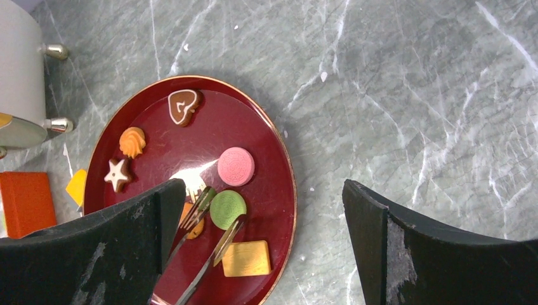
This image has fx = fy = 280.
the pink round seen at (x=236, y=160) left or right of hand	left
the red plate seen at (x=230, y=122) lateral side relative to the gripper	left
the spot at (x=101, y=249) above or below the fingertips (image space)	below
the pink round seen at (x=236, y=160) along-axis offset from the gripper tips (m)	0.114
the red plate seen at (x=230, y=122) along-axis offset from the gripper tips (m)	0.158
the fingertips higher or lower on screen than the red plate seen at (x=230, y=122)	lower
